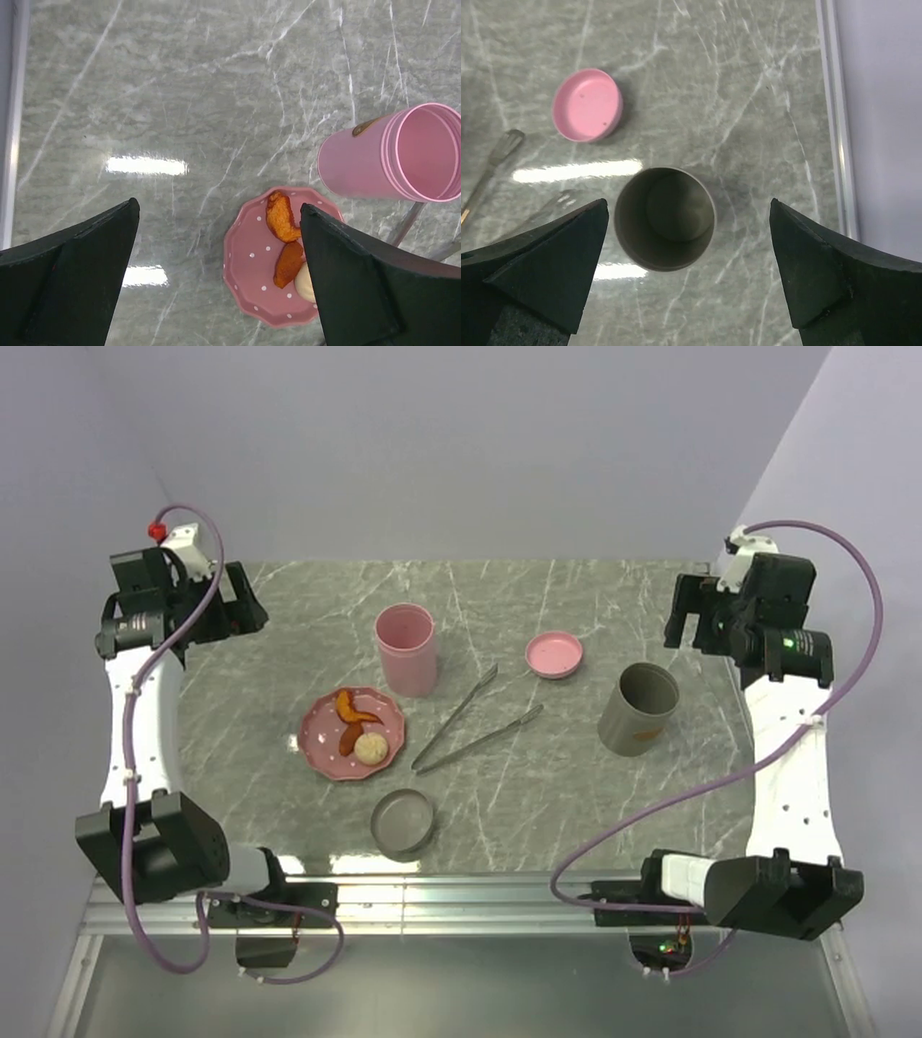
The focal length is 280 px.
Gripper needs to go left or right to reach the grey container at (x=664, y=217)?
Left, I think.
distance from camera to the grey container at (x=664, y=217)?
I'd estimate 42.5 cm.
